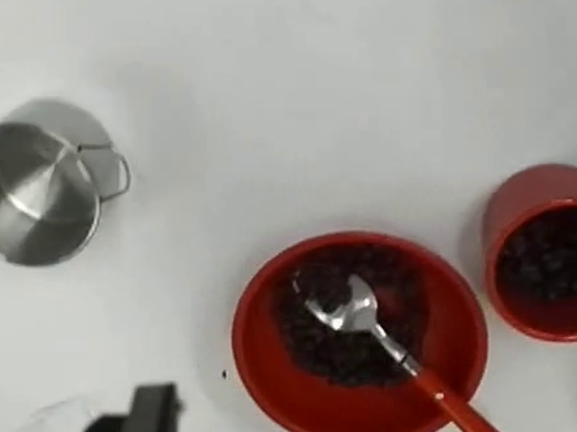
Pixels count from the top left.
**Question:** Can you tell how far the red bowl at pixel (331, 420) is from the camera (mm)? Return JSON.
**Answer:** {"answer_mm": 650}

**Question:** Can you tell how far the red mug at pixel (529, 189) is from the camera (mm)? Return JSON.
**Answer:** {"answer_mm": 566}

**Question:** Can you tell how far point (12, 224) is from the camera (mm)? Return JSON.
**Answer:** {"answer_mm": 628}

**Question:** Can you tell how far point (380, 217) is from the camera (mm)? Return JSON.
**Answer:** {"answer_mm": 636}

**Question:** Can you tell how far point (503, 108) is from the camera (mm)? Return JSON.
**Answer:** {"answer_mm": 601}

